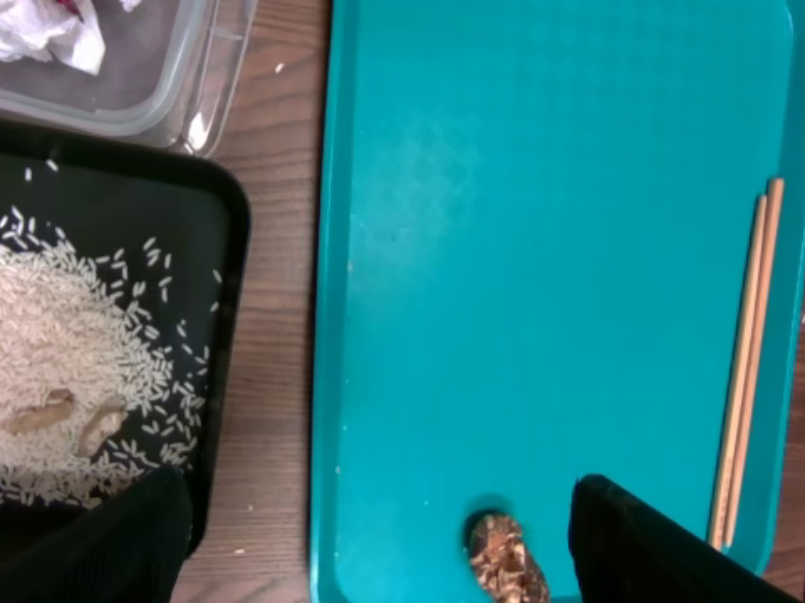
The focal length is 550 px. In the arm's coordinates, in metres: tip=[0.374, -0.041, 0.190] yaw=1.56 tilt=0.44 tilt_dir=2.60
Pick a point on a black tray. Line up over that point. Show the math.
Black tray: at (124, 195)
Where the gripper would land: (293, 337)
Offset right in the picture ≈ -0.079 m
Offset up in the picture ≈ 0.071 m
Picture right, in the arm's axes = (cos(yaw), sin(yaw)) = (cos(1.56), sin(1.56)) = (0.011, 1.000)
Picture up, in the arm's axes = (-sin(yaw), cos(yaw)) = (-1.000, 0.011)
Move = offset right × picture right + offset up × picture up = -0.079 × (0.011, 1.000) + 0.071 × (-1.000, 0.011) = (-0.072, -0.078) m
New position = tip + move = (0.374, -0.041) + (-0.072, -0.078) = (0.302, -0.119) m
Distance to move = √((-0.072)² + (-0.078)²) = 0.106 m
Lined up before moving (within 0.02 m)? 0.106 ≥ 0.02, so no
